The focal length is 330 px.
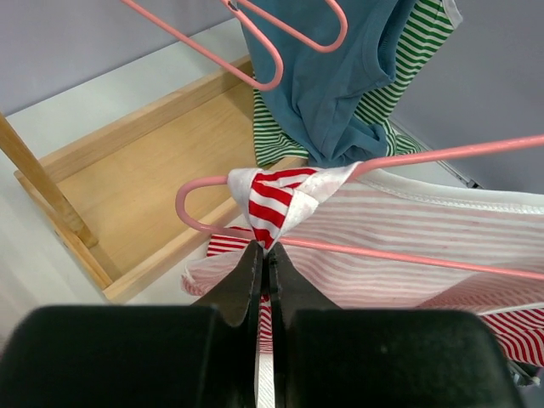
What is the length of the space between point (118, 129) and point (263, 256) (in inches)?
19.39

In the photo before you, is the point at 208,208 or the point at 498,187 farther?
the point at 498,187

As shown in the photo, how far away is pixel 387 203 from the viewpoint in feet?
0.58

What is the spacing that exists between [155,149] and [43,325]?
1.885 ft

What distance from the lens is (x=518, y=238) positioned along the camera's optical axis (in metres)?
0.19

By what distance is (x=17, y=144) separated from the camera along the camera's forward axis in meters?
0.28

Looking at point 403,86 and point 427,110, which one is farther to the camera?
point 427,110

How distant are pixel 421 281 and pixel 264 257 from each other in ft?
0.50

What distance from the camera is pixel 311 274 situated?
0.23m

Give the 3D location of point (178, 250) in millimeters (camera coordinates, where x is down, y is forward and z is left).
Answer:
(60, 456, 131)

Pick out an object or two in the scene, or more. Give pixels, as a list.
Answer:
- pink hanger (442,153)

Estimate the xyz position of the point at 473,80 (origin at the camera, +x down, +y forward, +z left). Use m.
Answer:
(-0.236, 0.611, -0.374)

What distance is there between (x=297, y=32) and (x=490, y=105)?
1.321 ft

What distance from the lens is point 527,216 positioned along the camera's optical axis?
17.7 cm

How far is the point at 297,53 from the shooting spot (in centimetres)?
51.4

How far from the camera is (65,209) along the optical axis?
379 mm

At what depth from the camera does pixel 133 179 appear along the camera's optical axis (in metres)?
0.53

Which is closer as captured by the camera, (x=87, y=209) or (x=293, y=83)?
(x=87, y=209)
